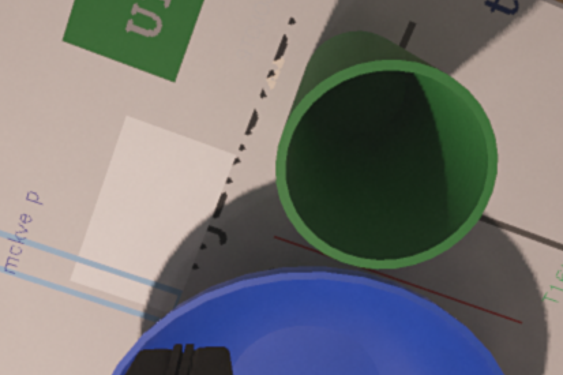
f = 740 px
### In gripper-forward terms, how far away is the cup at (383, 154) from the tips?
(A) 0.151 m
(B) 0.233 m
A

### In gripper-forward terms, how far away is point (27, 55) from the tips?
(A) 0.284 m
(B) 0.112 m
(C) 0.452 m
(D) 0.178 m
D

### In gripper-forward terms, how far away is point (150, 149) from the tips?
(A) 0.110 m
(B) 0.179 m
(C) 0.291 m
B

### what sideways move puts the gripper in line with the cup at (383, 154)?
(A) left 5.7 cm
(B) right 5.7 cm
B

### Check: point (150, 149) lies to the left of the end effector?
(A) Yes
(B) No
A

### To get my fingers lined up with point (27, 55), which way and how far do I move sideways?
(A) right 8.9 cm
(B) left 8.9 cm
B

